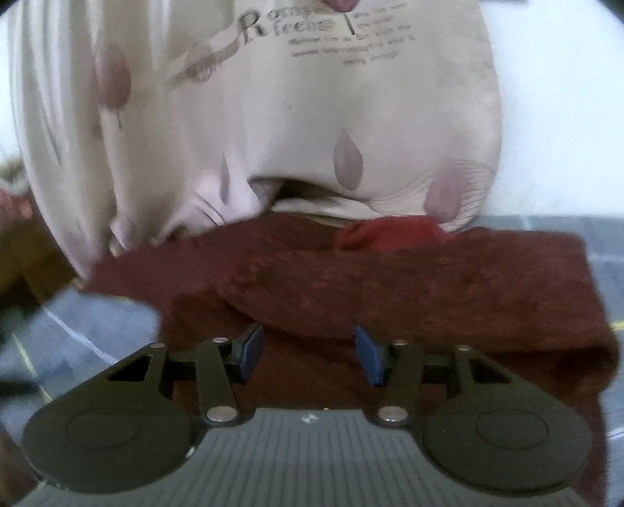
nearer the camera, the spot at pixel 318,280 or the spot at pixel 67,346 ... spot at pixel 318,280
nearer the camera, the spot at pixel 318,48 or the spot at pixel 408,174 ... spot at pixel 318,48
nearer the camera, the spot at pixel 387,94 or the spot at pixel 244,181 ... spot at pixel 387,94
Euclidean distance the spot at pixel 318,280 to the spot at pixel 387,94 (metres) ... 0.258
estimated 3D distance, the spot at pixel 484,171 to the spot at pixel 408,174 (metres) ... 0.107
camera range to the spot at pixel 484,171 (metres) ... 0.309
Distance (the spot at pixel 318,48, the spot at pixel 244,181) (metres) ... 0.224
